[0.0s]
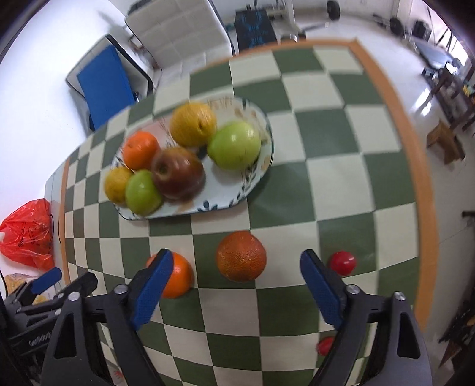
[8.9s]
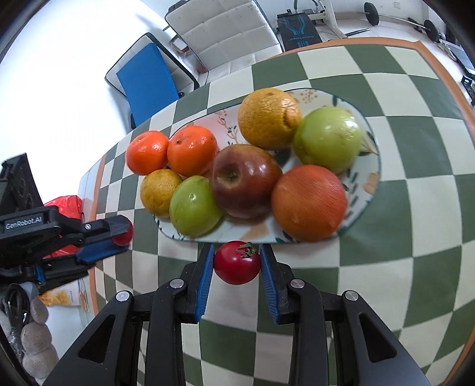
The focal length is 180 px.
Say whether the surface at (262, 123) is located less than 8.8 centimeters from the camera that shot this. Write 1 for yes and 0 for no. 0
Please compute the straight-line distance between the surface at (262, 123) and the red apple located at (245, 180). 5.1 centimeters
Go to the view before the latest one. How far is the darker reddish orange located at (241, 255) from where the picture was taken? 16.8 centimeters
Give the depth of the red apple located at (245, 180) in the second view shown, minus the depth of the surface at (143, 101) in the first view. -18.2 centimeters
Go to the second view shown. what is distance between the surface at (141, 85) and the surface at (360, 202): 97.3 centimeters
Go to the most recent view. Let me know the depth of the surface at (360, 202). 12.0 centimeters
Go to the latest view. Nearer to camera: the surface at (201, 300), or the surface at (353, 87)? the surface at (201, 300)
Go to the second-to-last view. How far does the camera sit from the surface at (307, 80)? 22.1 centimeters
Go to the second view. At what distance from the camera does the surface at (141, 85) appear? 67.9 centimeters
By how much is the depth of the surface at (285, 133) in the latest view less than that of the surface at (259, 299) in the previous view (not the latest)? 6.4 centimeters
